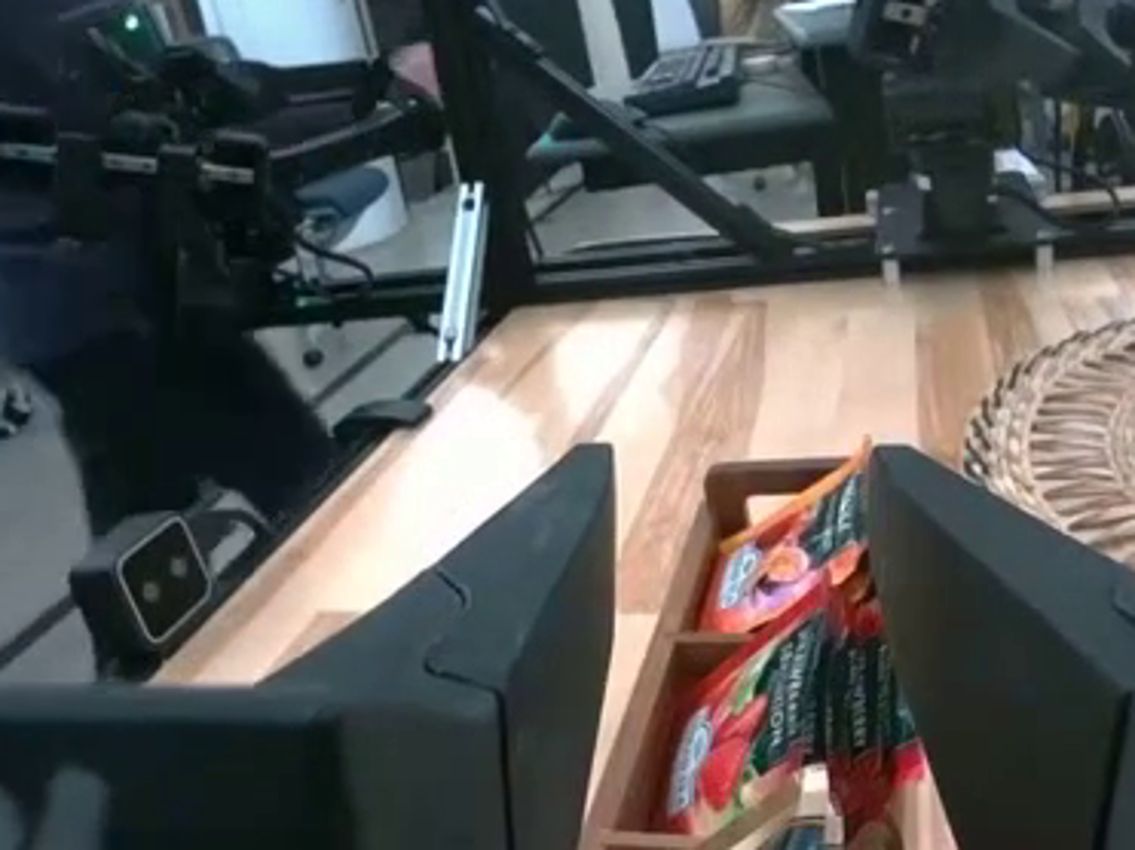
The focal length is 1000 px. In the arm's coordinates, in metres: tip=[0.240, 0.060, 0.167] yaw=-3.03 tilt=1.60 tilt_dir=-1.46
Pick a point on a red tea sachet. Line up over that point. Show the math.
Red tea sachet: pixel (751, 710)
Where the gripper would land: below the image
Offset right in the image ≈ 0.001 m
Offset up in the image ≈ 0.117 m
Image right, in the arm's axes = (cos(yaw), sin(yaw)) = (cos(-3.03), sin(-3.03)) = (-0.994, -0.111)
Image up, in the arm's axes = (-sin(yaw), cos(yaw)) = (0.111, -0.994)
Move = offset right · image right + offset up · image up = 0.001 · (-0.994, -0.111) + 0.117 · (0.111, -0.994) = (0.012, -0.116) m
New position = tip + move = (0.240, 0.060) + (0.012, -0.116) = (0.252, -0.056) m
Distance to move = √(0.012² + (-0.116)²) = 0.117 m
Already lined up (within 0.02 m)? 0.117 ≥ 0.02, so no
